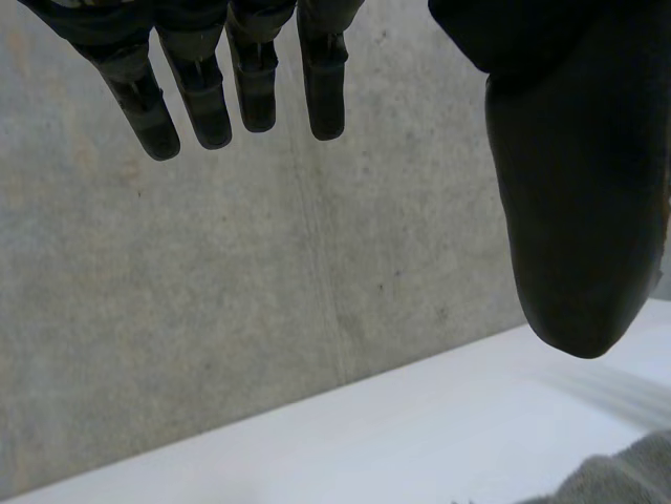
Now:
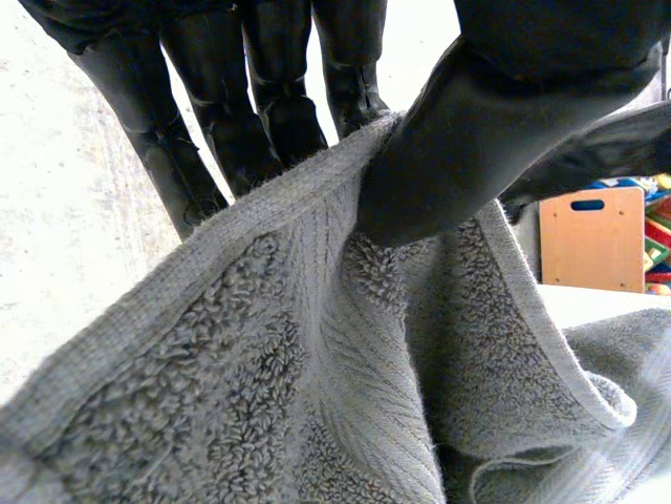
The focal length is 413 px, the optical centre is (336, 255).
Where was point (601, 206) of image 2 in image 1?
out of view
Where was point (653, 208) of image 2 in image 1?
out of view
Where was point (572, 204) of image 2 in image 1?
out of view
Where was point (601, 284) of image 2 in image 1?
out of view
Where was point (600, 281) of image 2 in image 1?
out of view
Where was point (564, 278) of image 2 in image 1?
out of view
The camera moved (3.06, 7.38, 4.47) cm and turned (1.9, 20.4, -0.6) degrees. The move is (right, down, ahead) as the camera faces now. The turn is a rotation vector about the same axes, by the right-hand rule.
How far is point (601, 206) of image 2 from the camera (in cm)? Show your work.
In image 1: out of view, so can't triangulate
Depth by eye ≈ 116.4 cm
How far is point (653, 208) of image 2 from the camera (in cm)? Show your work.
In image 1: out of view, so can't triangulate
Depth by eye ≈ 140.9 cm
